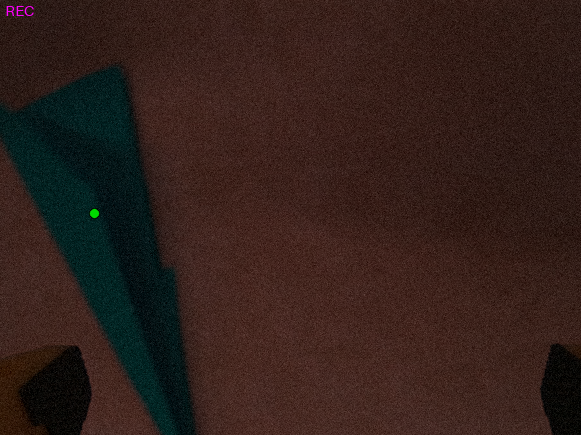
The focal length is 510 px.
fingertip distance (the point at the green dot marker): 0.16 meters
